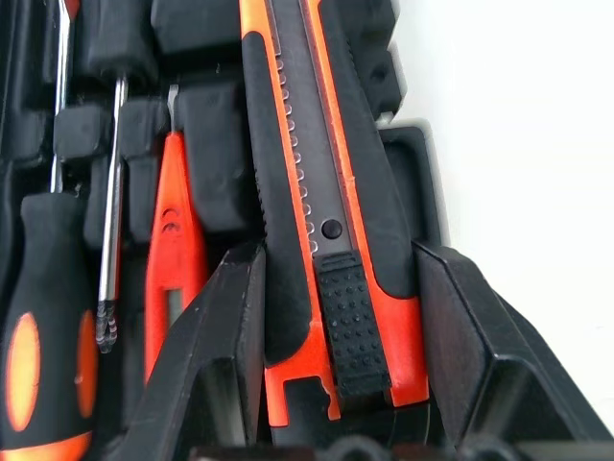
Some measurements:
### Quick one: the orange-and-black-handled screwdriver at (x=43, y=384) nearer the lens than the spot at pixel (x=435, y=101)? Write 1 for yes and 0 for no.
1

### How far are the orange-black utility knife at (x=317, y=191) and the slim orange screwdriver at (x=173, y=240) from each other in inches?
The estimated distance from the slim orange screwdriver at (x=173, y=240) to the orange-black utility knife at (x=317, y=191) is 1.8 inches.

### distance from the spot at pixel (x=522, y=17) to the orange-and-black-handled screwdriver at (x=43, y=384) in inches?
As the crow flies, the spot at pixel (x=522, y=17) to the orange-and-black-handled screwdriver at (x=43, y=384) is 8.2 inches.

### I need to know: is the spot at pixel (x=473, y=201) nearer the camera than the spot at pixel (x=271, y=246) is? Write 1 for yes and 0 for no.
0

